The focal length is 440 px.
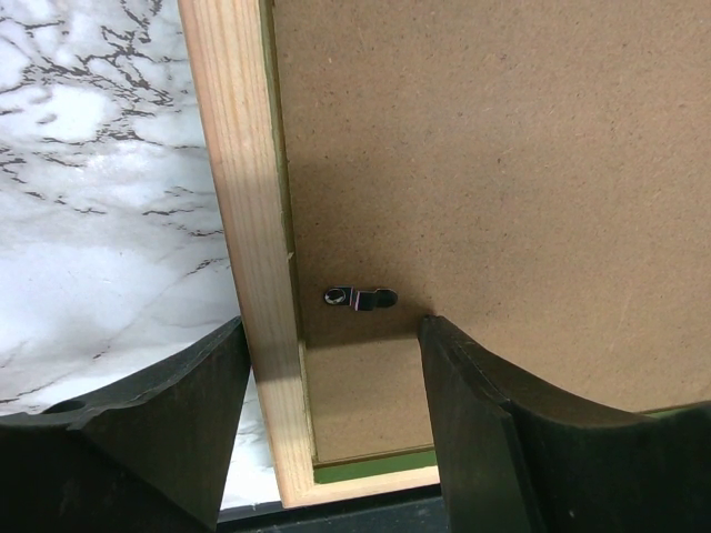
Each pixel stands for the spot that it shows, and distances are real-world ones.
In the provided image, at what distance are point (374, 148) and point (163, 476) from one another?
3.66 inches

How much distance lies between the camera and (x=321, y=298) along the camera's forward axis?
14.5cm

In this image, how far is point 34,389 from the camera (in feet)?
0.50

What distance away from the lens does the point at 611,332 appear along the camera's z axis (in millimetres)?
173

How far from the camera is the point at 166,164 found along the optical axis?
11.7 cm

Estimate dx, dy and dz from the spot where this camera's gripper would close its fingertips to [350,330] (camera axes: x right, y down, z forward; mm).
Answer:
(4, 2, 5)

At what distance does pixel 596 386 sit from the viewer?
189 mm

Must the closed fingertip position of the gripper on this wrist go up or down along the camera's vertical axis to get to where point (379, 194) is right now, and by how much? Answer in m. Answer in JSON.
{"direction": "up", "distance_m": 0.042}

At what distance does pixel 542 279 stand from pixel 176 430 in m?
0.13

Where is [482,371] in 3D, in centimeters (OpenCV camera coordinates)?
(2.6, 2.1, 9.3)

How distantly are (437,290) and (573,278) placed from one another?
0.05 m

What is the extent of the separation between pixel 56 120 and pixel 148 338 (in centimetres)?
7.3

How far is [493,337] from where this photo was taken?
0.541 ft

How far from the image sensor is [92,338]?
144 millimetres

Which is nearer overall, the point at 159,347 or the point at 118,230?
the point at 118,230

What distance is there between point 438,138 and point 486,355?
0.201ft

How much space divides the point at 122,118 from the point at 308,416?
11.9 cm

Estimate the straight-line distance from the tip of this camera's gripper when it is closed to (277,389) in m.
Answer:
0.03

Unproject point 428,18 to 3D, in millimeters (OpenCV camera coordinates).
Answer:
(17, -62, 105)

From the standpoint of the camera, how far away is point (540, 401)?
0.08m

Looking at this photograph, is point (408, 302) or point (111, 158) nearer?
point (111, 158)

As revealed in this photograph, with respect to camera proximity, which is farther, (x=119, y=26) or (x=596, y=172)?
(x=596, y=172)

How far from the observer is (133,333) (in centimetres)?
14.6

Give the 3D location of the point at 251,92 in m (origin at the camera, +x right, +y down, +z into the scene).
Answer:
(-0.024, -0.041, 0.099)

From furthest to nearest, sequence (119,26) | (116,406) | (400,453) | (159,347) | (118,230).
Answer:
1. (400,453)
2. (159,347)
3. (118,230)
4. (119,26)
5. (116,406)

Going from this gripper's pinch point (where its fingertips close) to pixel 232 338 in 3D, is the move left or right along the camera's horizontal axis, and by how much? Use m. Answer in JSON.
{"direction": "left", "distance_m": 0.030}

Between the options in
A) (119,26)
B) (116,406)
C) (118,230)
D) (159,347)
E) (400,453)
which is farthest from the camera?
(400,453)
